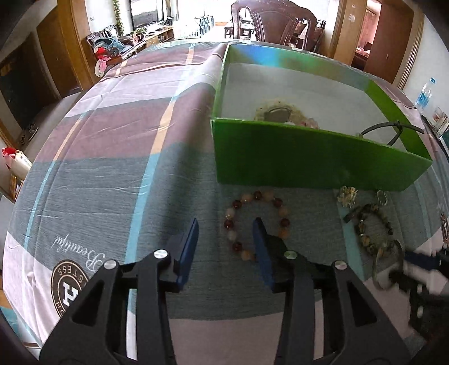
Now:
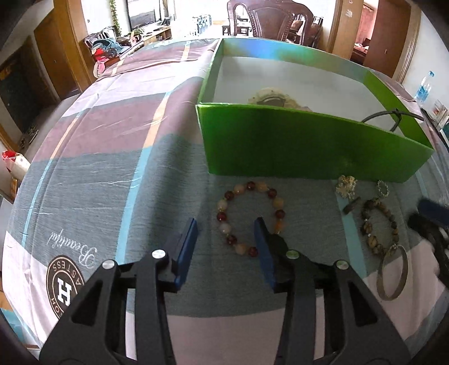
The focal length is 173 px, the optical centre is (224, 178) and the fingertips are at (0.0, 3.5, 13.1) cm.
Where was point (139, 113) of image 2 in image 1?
[145, 117]
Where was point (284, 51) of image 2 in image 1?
[289, 59]
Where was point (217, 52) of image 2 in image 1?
[225, 60]
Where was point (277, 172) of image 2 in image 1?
[283, 182]
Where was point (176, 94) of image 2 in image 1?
[183, 100]
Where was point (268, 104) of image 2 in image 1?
[275, 117]
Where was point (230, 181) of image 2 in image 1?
[238, 190]
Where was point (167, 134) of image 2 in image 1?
[175, 142]
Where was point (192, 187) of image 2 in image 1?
[200, 196]
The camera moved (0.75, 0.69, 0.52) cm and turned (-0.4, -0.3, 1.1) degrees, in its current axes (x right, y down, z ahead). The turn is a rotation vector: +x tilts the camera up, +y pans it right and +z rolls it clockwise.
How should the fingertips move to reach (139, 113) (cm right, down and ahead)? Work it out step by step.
Same point in image 1: (145, 117)
Lens distortion: too large to triangulate
Depth by eye ≈ 21.1 cm
Right of the camera ≈ -12.0 cm
Down from the camera ≈ -9.2 cm
From the fingertips = (right, down, depth) − fingertips = (-12.0, -9.2, 21.1) − (0.0, 3.5, 13.1) = (-12.0, -12.7, 8.0) cm
Between the fingers? no
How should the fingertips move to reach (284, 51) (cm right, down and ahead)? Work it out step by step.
Same point in image 1: (289, 59)
Lens distortion: too large to triangulate
Depth by eye ≈ 20.6 cm
Right of the camera ≈ 9.5 cm
Down from the camera ≈ -19.9 cm
From the fingertips = (right, down, depth) − fingertips = (9.5, -19.9, 20.6) − (0.0, 3.5, 13.1) = (9.5, -23.4, 7.5) cm
Between the fingers? no
